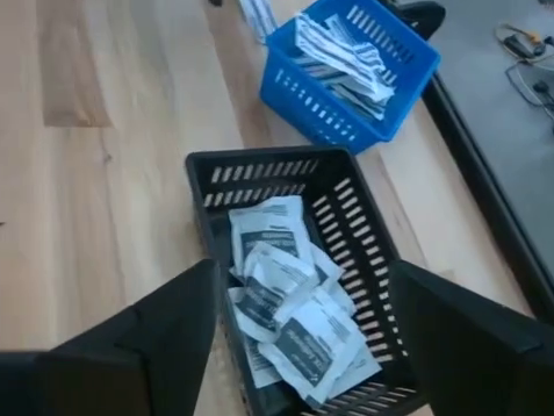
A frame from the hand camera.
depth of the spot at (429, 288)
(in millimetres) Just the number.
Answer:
85
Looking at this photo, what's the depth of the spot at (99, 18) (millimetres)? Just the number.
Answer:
283
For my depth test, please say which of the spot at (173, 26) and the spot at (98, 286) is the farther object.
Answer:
spot at (173, 26)
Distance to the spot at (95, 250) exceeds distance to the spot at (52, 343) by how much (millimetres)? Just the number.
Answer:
28
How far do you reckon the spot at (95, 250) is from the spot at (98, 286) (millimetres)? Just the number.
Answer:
21
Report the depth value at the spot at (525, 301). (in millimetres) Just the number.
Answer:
328
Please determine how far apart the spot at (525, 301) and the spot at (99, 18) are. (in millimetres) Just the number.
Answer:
420
